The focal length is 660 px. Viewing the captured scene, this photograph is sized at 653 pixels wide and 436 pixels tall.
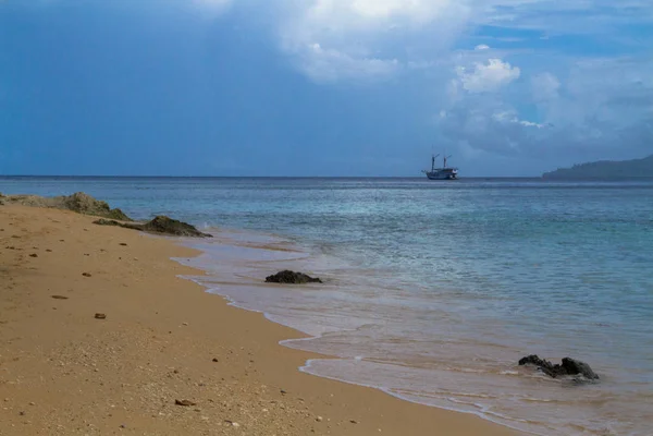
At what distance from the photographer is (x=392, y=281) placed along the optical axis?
1531 cm

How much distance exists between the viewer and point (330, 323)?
1038 centimetres

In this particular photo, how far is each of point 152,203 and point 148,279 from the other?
50.8 metres

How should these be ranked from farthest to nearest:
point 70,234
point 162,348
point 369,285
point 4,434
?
point 70,234 > point 369,285 > point 162,348 > point 4,434

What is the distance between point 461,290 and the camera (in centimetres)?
1432

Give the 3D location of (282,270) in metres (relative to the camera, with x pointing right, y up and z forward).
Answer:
(-1.05, -1.25, 15.65)

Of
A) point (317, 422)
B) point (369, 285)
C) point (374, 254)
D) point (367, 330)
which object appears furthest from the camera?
point (374, 254)

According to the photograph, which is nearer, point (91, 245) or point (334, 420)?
point (334, 420)

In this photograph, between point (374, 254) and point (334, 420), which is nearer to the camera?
point (334, 420)

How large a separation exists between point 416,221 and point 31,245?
1150 inches

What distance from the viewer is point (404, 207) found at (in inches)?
2491

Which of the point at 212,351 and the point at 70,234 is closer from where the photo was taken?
the point at 212,351

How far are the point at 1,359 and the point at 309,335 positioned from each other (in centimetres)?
434

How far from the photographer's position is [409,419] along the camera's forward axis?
603 centimetres

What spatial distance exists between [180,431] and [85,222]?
19.0 meters

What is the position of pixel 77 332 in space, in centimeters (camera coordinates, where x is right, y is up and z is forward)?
(-282, -130, 747)

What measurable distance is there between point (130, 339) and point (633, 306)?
973 cm

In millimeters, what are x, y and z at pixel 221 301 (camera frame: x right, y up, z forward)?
(-1838, -1457, 11531)

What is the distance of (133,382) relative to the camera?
233 inches

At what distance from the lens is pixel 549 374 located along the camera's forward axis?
7746 millimetres

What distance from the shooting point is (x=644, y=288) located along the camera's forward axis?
15195mm

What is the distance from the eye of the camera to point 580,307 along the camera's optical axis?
492 inches

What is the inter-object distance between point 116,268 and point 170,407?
8476 mm
